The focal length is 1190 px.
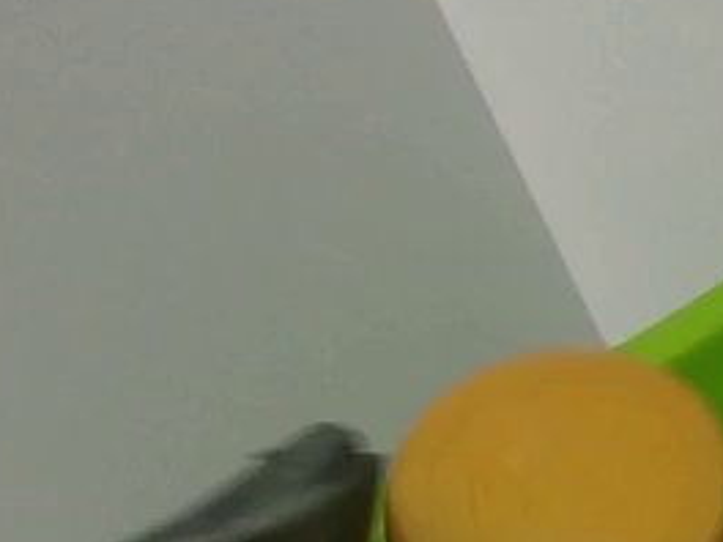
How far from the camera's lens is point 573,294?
534mm

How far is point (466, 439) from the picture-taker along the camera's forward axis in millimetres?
122

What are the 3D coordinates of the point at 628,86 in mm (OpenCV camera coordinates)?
(98, -68, 427)

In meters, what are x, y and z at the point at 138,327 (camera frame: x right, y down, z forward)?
(-0.073, 0.019, 0.424)

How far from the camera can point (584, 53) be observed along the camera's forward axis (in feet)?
1.420

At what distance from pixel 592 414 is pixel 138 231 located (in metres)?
0.315

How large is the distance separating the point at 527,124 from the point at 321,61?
94 mm

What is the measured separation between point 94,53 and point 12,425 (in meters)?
0.122

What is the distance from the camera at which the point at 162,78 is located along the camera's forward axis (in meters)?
0.417

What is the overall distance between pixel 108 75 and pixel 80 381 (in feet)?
0.330

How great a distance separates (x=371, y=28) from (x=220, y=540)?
370mm

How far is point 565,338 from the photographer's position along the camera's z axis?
534mm

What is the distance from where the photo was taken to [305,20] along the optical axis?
442 millimetres

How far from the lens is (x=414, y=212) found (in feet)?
1.570

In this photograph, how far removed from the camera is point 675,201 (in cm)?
44.9

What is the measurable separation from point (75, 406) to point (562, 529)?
0.324 metres

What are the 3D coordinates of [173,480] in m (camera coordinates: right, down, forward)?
(-0.064, 0.074, 0.438)

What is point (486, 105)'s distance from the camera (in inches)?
19.36
